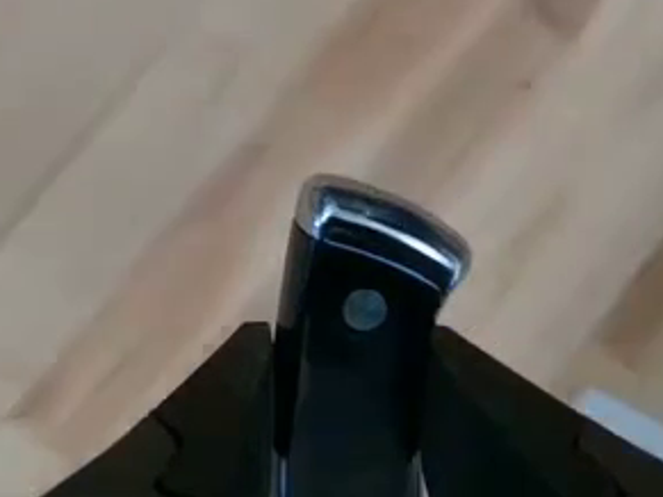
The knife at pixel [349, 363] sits 0.096 m from the camera.
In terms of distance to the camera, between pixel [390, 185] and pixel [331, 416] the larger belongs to pixel [390, 185].
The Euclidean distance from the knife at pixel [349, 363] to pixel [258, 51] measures 0.208 m.
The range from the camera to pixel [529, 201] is 0.322 m.
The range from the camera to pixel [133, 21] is 0.266 m.
